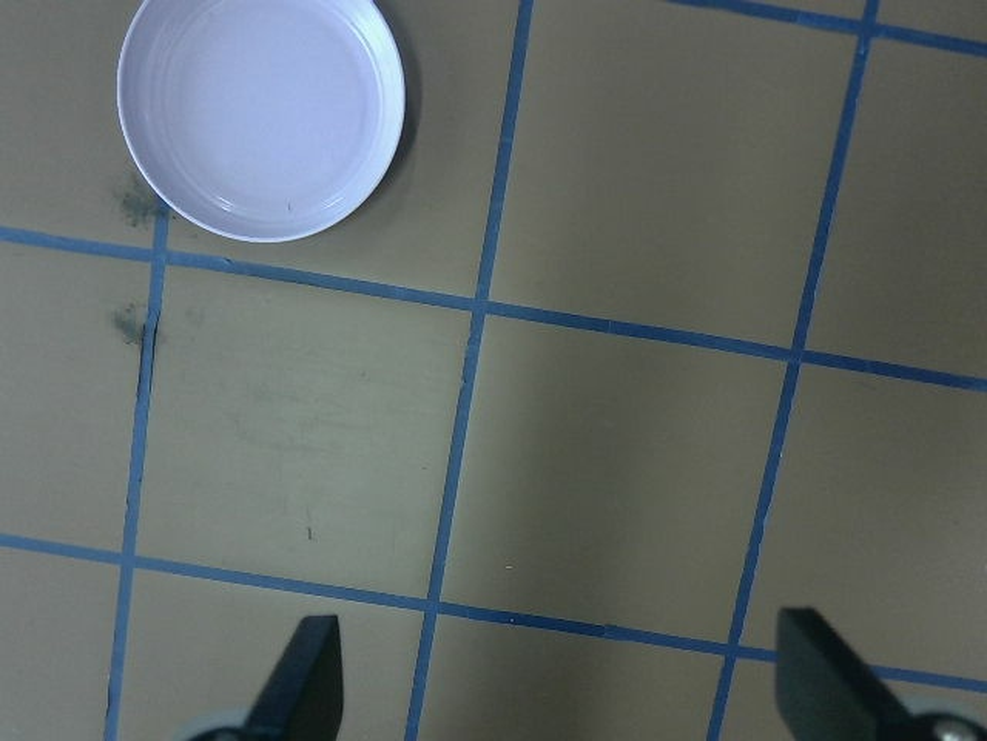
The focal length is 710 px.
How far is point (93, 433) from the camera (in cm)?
54.5
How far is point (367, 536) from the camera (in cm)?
55.5
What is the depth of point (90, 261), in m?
0.529
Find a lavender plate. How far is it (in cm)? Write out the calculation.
Position in the image: (264, 116)
Edge pixels: (119, 121), (403, 121)
Apparent size = 403 - 119 = 284 px
Actual size ≈ 19.5 cm
Distance from the camera = focal length · actual size / apparent size = 710 · 19.5 / 284 = 48.8 cm
